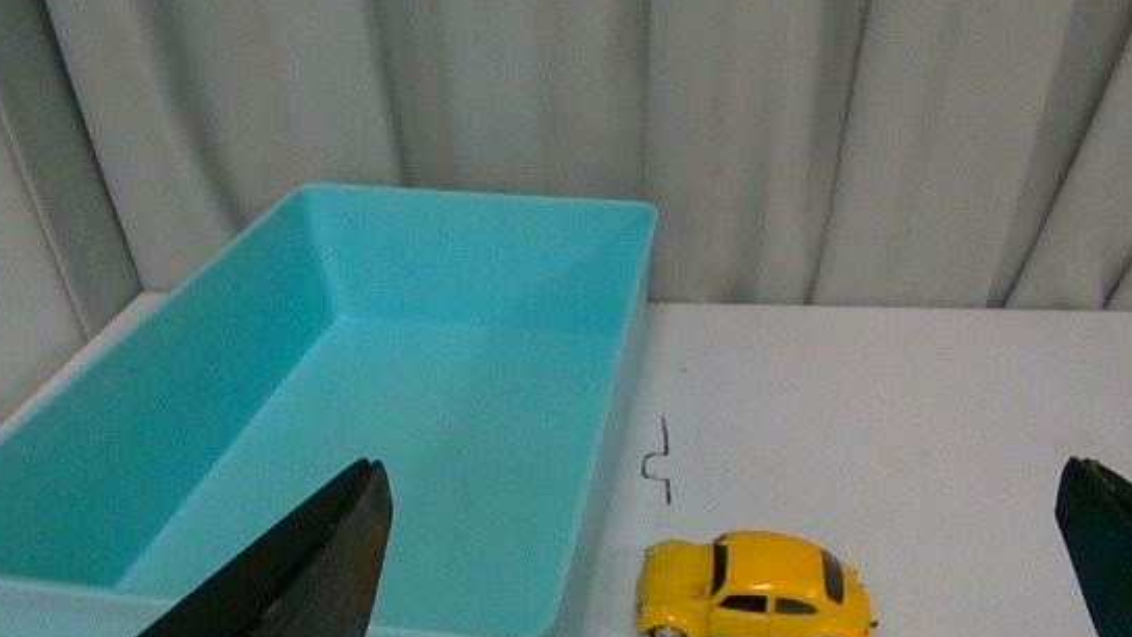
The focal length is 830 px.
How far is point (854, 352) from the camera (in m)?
0.57
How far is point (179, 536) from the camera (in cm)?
42.6
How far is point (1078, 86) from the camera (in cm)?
53.0
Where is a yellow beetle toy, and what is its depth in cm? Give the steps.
Position in the image: (760, 594)
Opposite edges: (638, 582), (870, 603)
Apparent span = sqrt((870 - 638)^2 + (603 - 582)^2) = 233 px
Real span: about 10.4 cm
Depth = focal length * real span / apparent span = 830 * 10.4 / 233 = 37.0 cm
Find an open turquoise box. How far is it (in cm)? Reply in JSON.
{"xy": [348, 406], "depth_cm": 51.4}
